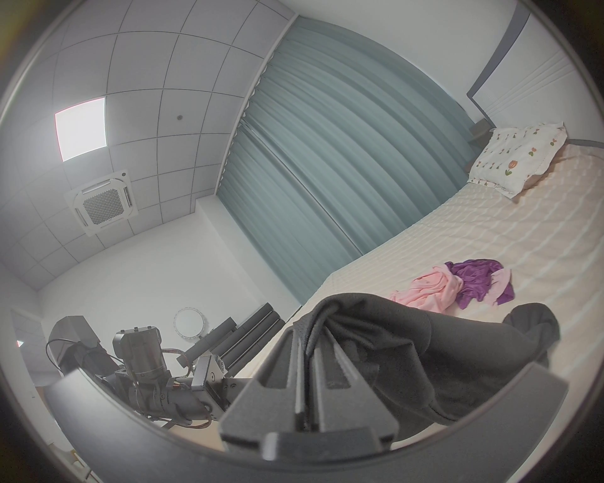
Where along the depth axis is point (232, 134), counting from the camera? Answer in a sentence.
Along the camera's viewing axis, point (232, 134) is 219.2 cm out.

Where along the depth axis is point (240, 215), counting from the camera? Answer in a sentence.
Along the camera's viewing axis, point (240, 215) is 293.0 cm out.

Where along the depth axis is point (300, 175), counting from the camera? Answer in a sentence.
Along the camera's viewing axis, point (300, 175) is 189.7 cm out.

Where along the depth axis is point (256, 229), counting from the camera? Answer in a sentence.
Along the camera's viewing axis, point (256, 229) is 281.6 cm out.

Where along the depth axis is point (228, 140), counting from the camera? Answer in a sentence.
Along the camera's viewing axis, point (228, 140) is 226.4 cm out.

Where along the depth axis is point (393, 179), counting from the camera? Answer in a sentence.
Along the camera's viewing axis, point (393, 179) is 135.6 cm out.

